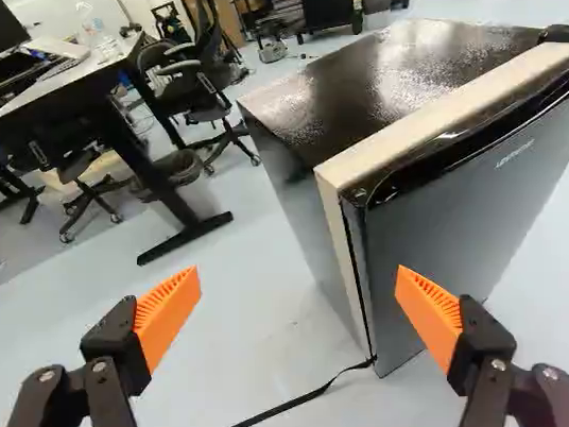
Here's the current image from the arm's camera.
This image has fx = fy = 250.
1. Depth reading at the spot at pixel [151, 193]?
Around 4.2 feet.
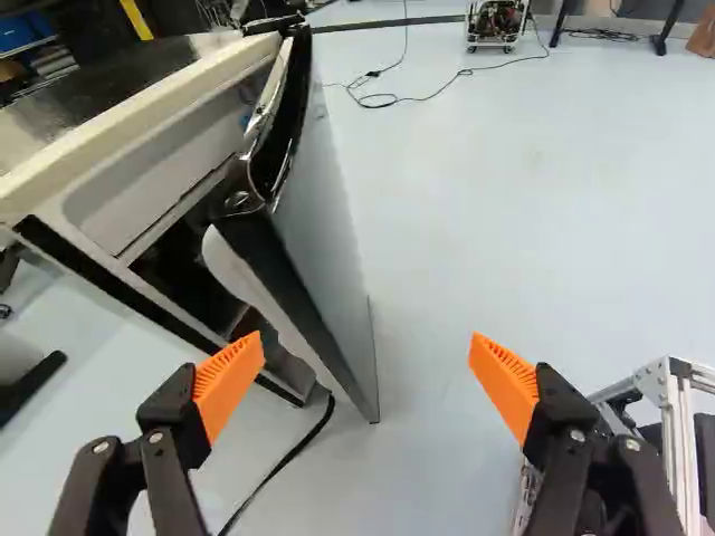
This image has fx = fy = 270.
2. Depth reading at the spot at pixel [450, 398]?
Around 2.6 feet.
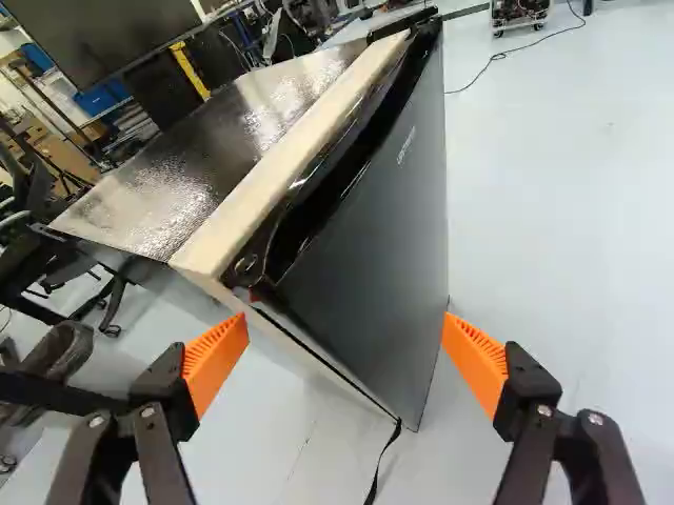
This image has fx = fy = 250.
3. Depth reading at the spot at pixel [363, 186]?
Around 0.7 feet.
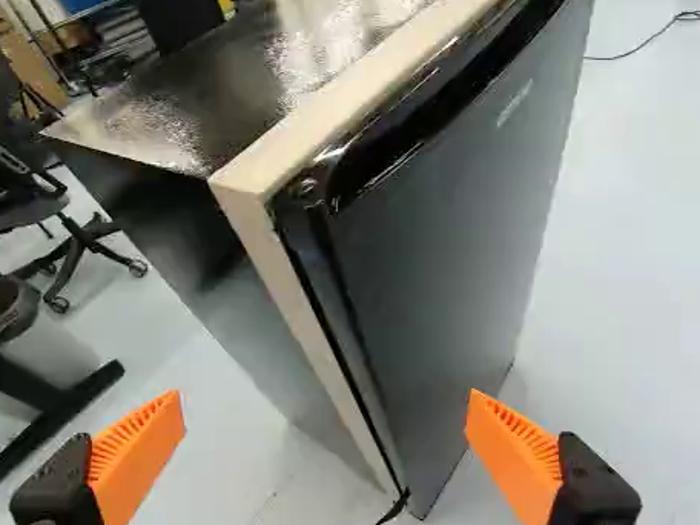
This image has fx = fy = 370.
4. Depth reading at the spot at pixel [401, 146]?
Around 0.7 feet.
